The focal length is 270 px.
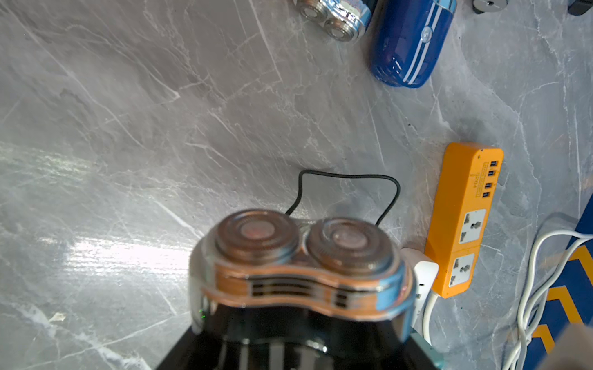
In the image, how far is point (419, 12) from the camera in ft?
0.615

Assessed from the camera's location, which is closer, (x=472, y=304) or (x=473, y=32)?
(x=473, y=32)

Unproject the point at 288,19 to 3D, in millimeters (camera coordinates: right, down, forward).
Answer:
(-6, -105, 183)

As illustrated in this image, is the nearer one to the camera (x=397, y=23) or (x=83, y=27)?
(x=83, y=27)

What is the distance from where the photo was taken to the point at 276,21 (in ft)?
0.590

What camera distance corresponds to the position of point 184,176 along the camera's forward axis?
184 millimetres

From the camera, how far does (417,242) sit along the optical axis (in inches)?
12.24

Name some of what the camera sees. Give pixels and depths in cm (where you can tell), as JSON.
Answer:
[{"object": "orange power strip", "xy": [464, 218], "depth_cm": 28.3}, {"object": "black electric shaver", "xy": [296, 272], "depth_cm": 5.9}, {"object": "thin black cable", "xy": [350, 176]}]

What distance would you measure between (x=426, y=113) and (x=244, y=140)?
0.178 meters

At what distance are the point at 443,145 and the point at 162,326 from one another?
298 millimetres

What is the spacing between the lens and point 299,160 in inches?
8.57

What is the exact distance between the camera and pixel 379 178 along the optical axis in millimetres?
259

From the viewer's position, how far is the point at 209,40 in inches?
6.57

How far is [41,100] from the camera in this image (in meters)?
0.143

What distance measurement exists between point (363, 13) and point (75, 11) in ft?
0.522

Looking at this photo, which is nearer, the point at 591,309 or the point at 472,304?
the point at 472,304

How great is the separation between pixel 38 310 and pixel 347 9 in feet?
0.845

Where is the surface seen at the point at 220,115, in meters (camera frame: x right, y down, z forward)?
(-0.051, -0.044, 0.182)
